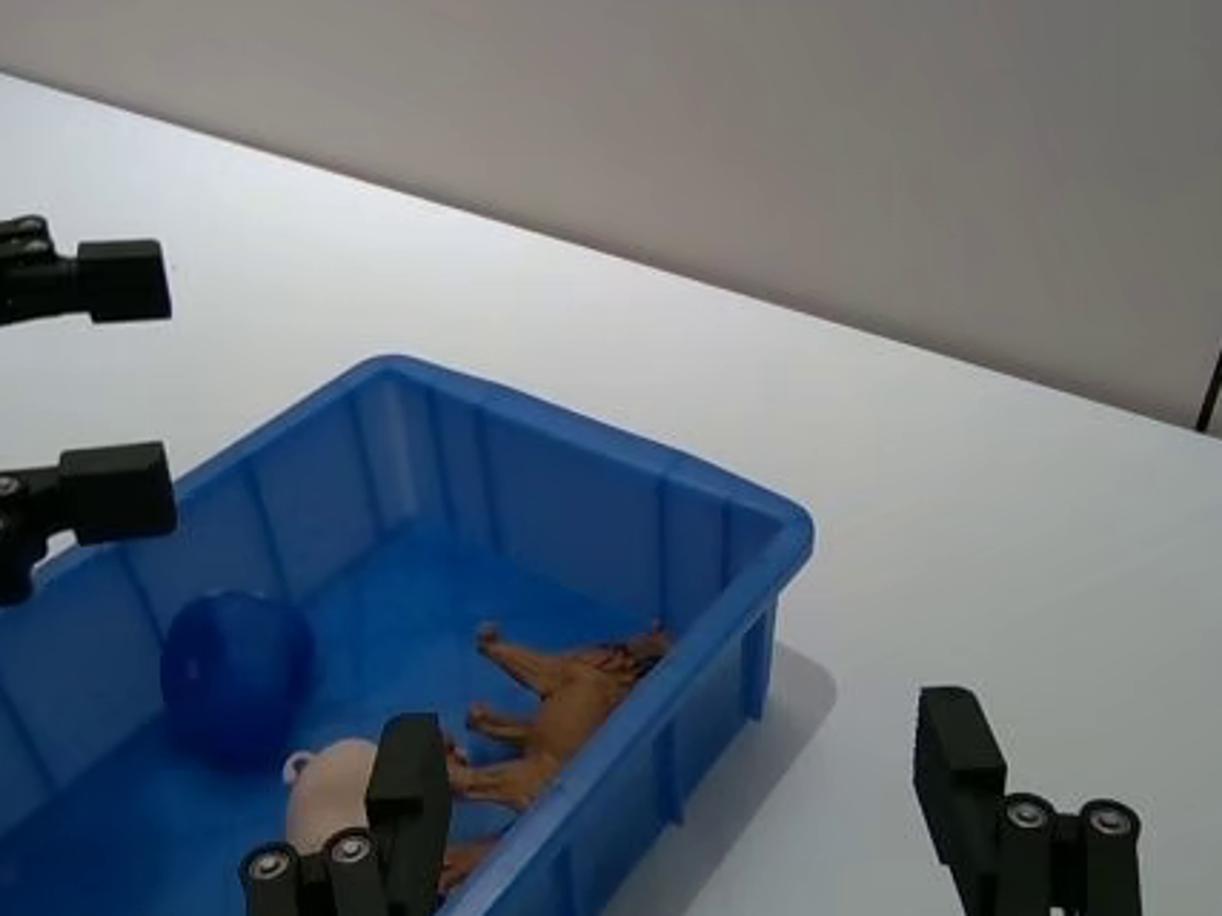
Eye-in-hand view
Query: Could you tell me the width of the dark blue ball? Use metres. Roughly is fine.
Result: 0.04 m
